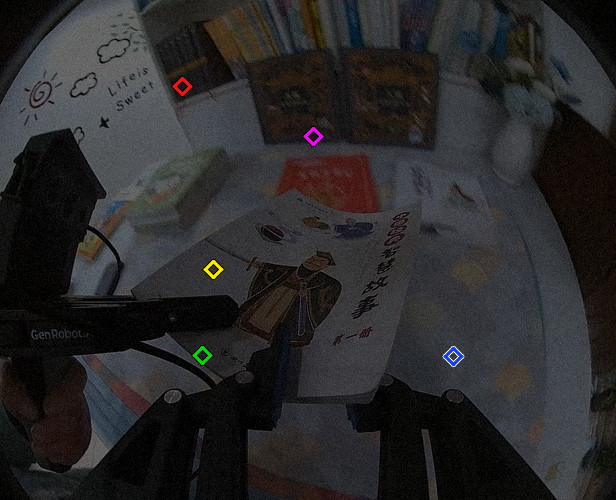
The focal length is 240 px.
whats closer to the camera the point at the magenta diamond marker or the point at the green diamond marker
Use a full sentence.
In the comparison between the point at the magenta diamond marker and the point at the green diamond marker, the closer to the camera is the point at the green diamond marker.
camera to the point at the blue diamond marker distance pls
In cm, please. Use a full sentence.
From the look of it, the point at the blue diamond marker is 20cm from the camera.
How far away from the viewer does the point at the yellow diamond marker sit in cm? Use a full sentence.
The point at the yellow diamond marker lies at roughly 15cm from the camera.
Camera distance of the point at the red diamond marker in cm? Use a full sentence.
From the look of it, the point at the red diamond marker is 45cm from the camera.
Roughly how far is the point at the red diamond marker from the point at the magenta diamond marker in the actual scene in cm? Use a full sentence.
A straight line from the point at the red diamond marker to the point at the magenta diamond marker would be 44cm long.
